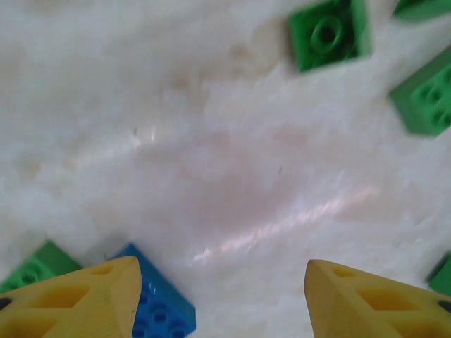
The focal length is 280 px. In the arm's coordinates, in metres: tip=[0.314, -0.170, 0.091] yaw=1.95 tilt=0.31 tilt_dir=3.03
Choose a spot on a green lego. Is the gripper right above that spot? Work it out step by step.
Green lego: pixel (329, 31)
Going straight down, the gripper lands at: (204, 204)
Gap right in the picture: about 0.061 m
Gap up in the picture: about 0.094 m
Picture right, in the arm's axes = (cos(yaw), sin(yaw)) = (cos(1.95), sin(1.95)) = (-0.370, 0.929)
Picture up, in the arm's axes = (-sin(yaw), cos(yaw)) = (-0.929, -0.370)
Move = gap right * picture right + gap up * picture up = 0.061 * (-0.370, 0.929) + 0.094 * (-0.929, -0.370) = (-0.110, 0.022) m
Goal = tip + move = (0.314, -0.170) + (-0.110, 0.022) = (0.204, -0.148) m
Distance to move = sqrt((-0.110)^2 + 0.022^2) = 0.112 m
Lined up (within 0.02 m)? 0.112 >= 0.02, so no
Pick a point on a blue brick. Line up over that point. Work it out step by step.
Blue brick: pixel (165, 315)
Going straight down, the gripper lands at: (204, 204)
Gap right in the picture: about -0.024 m
Gap up in the picture: about -0.061 m
Picture right, in the arm's axes = (cos(yaw), sin(yaw)) = (cos(1.95), sin(1.95)) = (-0.370, 0.929)
Picture up, in the arm's axes = (-sin(yaw), cos(yaw)) = (-0.929, -0.370)
Move = gap right * picture right + gap up * picture up = -0.024 * (-0.370, 0.929) + (-0.061) * (-0.929, -0.370) = (0.066, 0.000) m
Goal = tip + move = (0.314, -0.170) + (0.066, 0.000) = (0.380, -0.170) m
Distance to move = sqrt(0.066^2 + 0.000^2) = 0.066 m
Already lined up (within 0.02 m)? 0.066 >= 0.02, so no
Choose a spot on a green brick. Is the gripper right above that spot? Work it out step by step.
Green brick: pixel (421, 98)
Going straight down, the gripper lands at: (204, 204)
Gap right in the picture: about 0.118 m
Gap up in the picture: about 0.063 m
Picture right, in the arm's axes = (cos(yaw), sin(yaw)) = (cos(1.95), sin(1.95)) = (-0.370, 0.929)
Picture up, in the arm's axes = (-sin(yaw), cos(yaw)) = (-0.929, -0.370)
Move = gap right * picture right + gap up * picture up = 0.118 * (-0.370, 0.929) + 0.063 * (-0.929, -0.370) = (-0.102, 0.086) m
Goal = tip + move = (0.314, -0.170) + (-0.102, 0.086) = (0.212, -0.084) m
Distance to move = sqrt((-0.102)^2 + 0.086^2) = 0.133 m
Lined up (within 0.02 m)? 0.133 >= 0.02, so no
